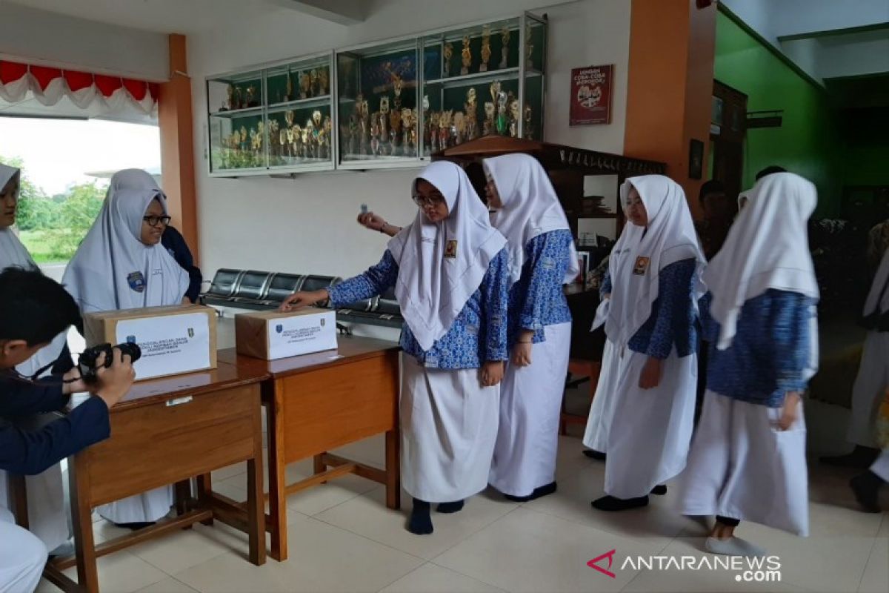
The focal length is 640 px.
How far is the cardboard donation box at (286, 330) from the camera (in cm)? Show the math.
Opposite edges: (235, 338), (336, 330)
Physical span ≈ 38.1 cm
Apparent span = √((336 − 235)² + (338 − 330)²) = 101 px
Depth = focal length × physical span ÷ apparent span = 640 × 38.1 ÷ 101 = 241.4 cm
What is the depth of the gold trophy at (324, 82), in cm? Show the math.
Opposite edges: (323, 67), (324, 95)
Physical span ≈ 25.1 cm
Apparent span = √((324 − 323)² + (95 − 67)²) = 28 px
Depth = focal length × physical span ÷ apparent span = 640 × 25.1 ÷ 28 = 573.7 cm
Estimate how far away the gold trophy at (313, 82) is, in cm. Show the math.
Opposite edges: (313, 69), (313, 96)
Physical span ≈ 24.5 cm
Apparent span = 96 − 69 = 27 px
Depth = focal length × physical span ÷ apparent span = 640 × 24.5 ÷ 27 = 580.7 cm
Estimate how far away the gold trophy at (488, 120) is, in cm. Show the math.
Opposite edges: (489, 101), (488, 135)
Physical span ≈ 25.5 cm
Apparent span = √((489 − 488)² + (135 − 101)²) = 34 px
Depth = focal length × physical span ÷ apparent span = 640 × 25.5 ÷ 34 = 480.0 cm
